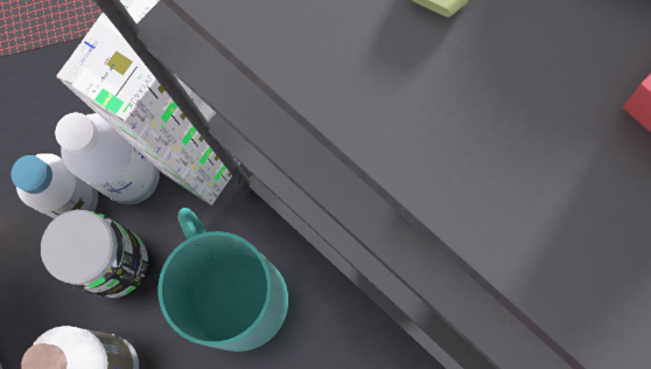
Input: Depth to the bottle at column 51, row 186, please. Use cm. No need to be exact.
Output: approximately 77 centimetres
Input: What is the Euclidean distance between the point at column 592, row 227 and the point at column 131, row 227 (cm)? No need to be exact.
Output: approximately 64 centimetres
Input: What's the depth to the point at column 592, row 227 (cm)? No need to be exact.
Output: approximately 26 centimetres
Input: Given 30 centimetres, is the point at column 33, row 197 nearer the camera than that?
Output: no
